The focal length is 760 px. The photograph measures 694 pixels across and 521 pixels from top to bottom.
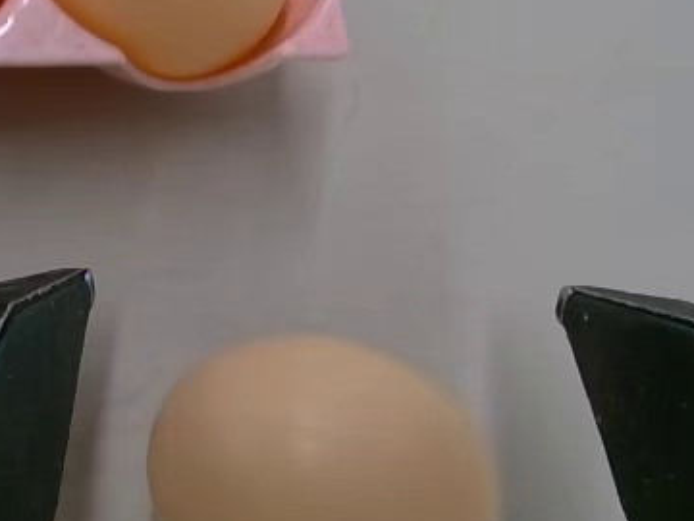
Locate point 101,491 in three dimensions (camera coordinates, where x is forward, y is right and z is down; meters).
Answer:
(0.105, -0.035, 0.033)

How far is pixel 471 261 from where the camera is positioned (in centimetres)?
14.1

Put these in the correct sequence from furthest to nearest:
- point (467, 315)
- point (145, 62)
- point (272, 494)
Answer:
point (467, 315) → point (145, 62) → point (272, 494)

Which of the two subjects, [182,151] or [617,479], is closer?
[617,479]

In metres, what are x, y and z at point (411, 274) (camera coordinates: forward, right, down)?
(0.135, 0.011, 0.002)

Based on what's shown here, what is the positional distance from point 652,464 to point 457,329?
53 millimetres

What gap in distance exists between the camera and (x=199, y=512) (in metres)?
0.09

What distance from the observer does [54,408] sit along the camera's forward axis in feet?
0.26

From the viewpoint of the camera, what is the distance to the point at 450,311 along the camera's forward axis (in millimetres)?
135

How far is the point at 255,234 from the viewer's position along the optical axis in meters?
0.13

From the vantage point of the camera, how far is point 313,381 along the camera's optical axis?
0.312ft

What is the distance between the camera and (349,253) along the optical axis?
13.2cm

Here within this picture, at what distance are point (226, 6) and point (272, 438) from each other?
0.06 m

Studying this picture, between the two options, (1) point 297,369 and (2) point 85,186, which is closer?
(1) point 297,369

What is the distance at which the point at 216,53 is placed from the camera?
0.369ft

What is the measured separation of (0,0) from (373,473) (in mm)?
82

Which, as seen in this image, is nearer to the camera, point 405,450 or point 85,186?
point 405,450

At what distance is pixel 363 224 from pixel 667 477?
68 millimetres

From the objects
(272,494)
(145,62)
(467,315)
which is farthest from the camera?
(467,315)

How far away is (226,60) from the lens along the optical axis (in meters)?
0.12

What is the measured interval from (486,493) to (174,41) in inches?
2.99

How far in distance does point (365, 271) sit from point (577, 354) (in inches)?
1.72

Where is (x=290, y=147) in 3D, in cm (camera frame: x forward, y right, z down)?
(13.5, -1.0, -2.0)
